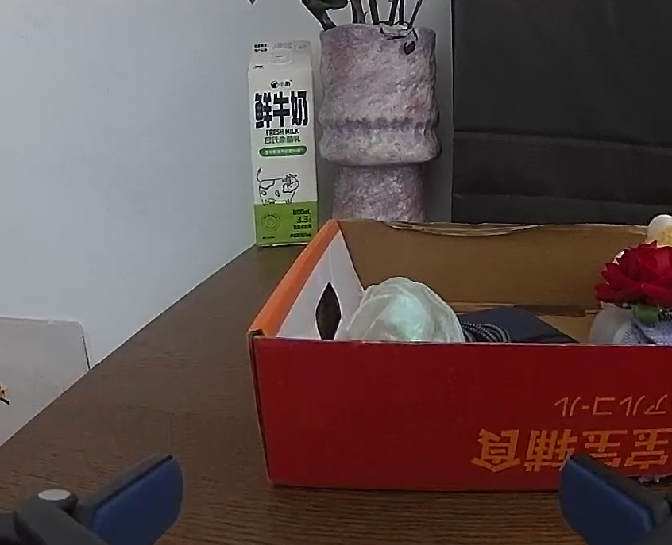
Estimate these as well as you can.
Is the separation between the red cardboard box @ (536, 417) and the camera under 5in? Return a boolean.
false
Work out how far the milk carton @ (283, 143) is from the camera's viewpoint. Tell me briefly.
25.5in.
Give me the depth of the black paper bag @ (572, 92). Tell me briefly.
I'd estimate 21.8in.
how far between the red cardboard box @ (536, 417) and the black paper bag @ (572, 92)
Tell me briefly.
Approximately 17.7in.
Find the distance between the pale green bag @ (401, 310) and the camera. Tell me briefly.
Approximately 10.4in.
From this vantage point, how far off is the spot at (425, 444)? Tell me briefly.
Approximately 8.9in.
